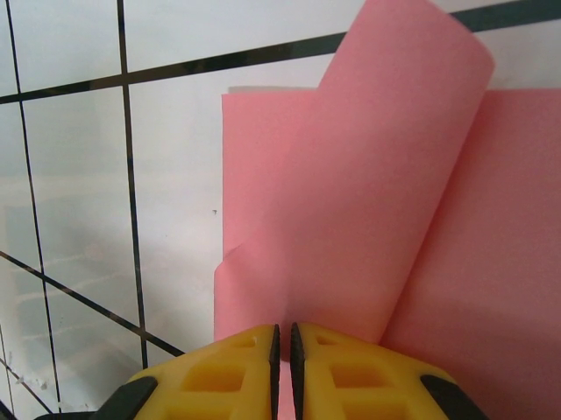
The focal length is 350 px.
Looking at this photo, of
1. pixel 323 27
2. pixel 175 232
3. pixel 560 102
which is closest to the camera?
pixel 560 102

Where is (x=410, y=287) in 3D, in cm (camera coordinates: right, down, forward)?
(2.8, 1.6, 7.4)

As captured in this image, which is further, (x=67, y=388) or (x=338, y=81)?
(x=67, y=388)

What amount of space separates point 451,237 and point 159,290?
0.104 metres

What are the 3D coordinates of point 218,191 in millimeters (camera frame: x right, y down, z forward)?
(-18, -7, 103)

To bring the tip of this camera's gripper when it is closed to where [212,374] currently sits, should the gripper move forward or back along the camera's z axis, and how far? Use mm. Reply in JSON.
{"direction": "back", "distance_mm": 23}

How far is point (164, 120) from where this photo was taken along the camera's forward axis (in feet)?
0.371

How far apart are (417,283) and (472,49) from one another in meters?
0.045

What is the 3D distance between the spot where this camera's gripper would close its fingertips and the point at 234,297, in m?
0.022

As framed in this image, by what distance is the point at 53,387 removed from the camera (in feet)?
0.717

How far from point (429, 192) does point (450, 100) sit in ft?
0.057

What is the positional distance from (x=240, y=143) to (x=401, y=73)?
0.046 m

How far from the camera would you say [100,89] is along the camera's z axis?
133 millimetres

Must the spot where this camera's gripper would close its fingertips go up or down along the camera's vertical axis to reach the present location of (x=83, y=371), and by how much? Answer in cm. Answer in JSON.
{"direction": "down", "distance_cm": 5.1}

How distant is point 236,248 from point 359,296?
0.039 metres

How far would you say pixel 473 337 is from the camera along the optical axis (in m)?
0.068

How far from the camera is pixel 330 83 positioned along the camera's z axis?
7.5cm

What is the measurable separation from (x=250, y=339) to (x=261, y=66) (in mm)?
67

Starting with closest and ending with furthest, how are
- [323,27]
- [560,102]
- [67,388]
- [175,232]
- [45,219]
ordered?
1. [560,102]
2. [323,27]
3. [175,232]
4. [45,219]
5. [67,388]

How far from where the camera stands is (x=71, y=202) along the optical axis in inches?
6.40

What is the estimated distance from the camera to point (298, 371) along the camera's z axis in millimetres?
77

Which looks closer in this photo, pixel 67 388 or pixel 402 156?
pixel 402 156

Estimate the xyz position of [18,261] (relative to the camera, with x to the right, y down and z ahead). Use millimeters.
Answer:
(-169, 31, 221)

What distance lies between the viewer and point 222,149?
3.94 inches

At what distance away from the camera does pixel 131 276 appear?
141mm

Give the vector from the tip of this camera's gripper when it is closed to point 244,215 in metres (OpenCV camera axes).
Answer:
(-0.012, -0.034, 0.006)

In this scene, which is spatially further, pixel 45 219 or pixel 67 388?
pixel 67 388
